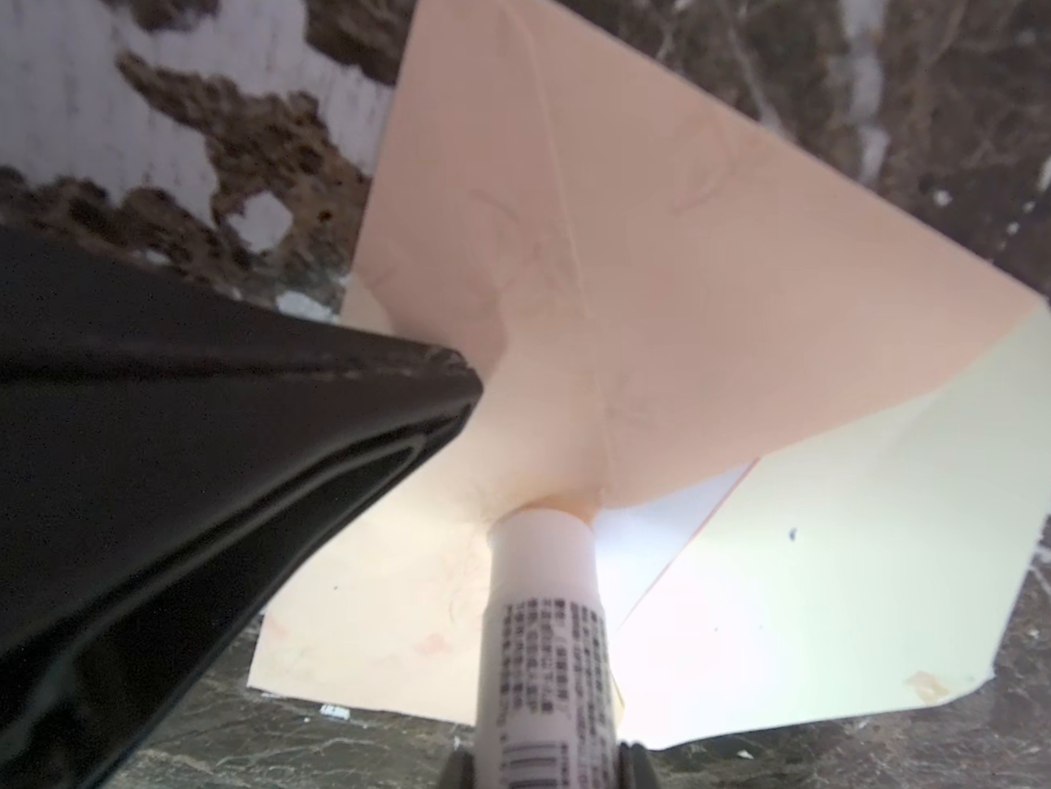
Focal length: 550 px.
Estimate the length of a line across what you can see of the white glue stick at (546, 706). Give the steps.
Physical size ≈ 2.2 cm
Endpoints: (478, 706), (611, 706)
Apparent size = 611 − 478 = 133 px
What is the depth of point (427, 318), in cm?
9.4
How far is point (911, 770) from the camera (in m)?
0.208
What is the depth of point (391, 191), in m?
0.083
